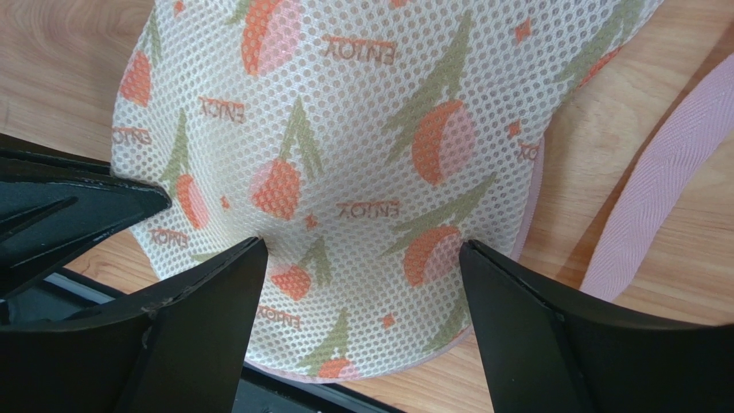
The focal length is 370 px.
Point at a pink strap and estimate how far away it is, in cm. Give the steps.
Location: (654, 181)
Opposite edges: (639, 159), (683, 189)
Span in pixels = √((683 − 639)² + (189 − 159)²) = 53 px
True span ≈ 2.0 cm
Distance from the camera = focal length × true span / span in pixels = 370 × 2.0 / 53 = 14.0 cm
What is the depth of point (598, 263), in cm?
15.5
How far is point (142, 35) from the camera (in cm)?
14.6
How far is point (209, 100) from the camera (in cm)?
13.8
